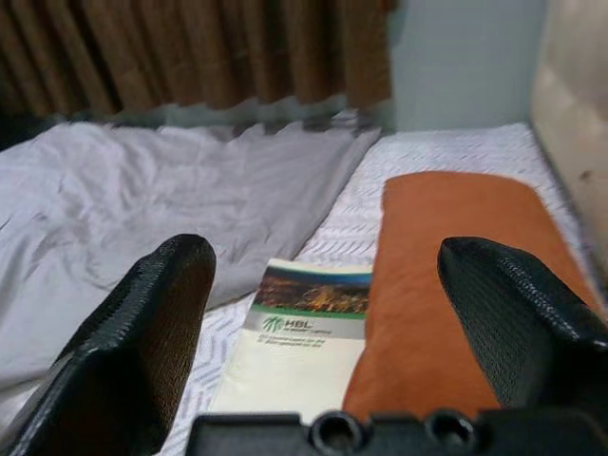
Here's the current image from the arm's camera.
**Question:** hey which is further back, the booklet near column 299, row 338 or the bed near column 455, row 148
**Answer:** The more distant is the bed.

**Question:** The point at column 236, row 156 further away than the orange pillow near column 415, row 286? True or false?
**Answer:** true

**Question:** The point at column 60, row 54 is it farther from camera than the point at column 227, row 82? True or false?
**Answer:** true

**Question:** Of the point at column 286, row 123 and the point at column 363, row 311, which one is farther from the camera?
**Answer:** The point at column 286, row 123 is further away.

